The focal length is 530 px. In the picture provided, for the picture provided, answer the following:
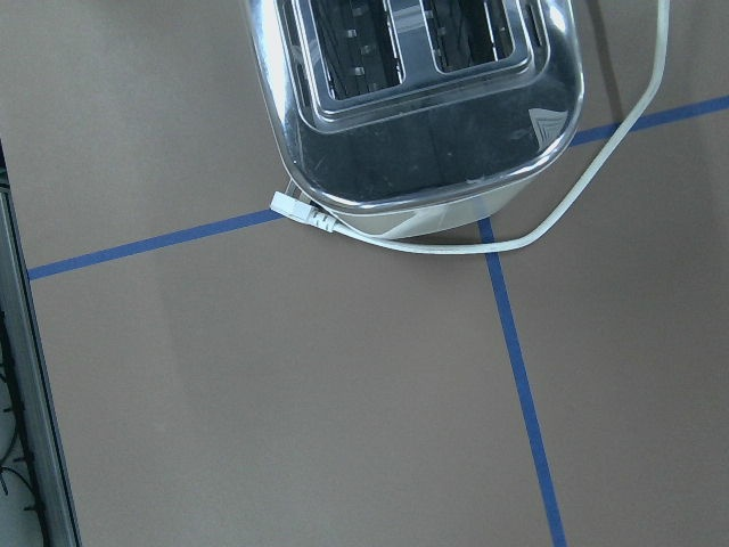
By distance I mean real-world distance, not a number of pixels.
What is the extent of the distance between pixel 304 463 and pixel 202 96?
1.051 feet

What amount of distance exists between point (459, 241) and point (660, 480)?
0.24 m

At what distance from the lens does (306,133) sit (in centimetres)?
25.4

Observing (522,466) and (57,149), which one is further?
(57,149)

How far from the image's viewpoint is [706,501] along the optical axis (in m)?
0.40

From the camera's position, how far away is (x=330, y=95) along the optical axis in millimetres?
254

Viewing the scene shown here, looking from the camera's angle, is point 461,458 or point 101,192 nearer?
point 461,458

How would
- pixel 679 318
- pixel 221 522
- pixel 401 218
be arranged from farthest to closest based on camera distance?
pixel 221 522
pixel 679 318
pixel 401 218

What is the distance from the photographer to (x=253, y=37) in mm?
262

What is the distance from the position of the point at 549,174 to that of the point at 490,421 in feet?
0.66

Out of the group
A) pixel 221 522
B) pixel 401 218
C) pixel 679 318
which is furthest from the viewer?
pixel 221 522

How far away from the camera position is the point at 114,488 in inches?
17.84

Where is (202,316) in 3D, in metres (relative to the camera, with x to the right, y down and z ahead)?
(-0.137, 0.034, 0.447)

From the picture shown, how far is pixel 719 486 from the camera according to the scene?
403 mm

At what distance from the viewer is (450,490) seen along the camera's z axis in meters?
0.42

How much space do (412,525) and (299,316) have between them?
7.59 inches

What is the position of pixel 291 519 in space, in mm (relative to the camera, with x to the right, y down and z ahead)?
(-61, 201, 436)

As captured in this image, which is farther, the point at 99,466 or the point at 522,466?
the point at 99,466

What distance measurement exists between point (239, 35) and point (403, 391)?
32.8 centimetres

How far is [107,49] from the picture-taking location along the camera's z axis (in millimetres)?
460

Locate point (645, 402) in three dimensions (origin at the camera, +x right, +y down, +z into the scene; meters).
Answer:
(0.218, 0.099, 0.410)

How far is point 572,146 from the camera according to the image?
1.371ft
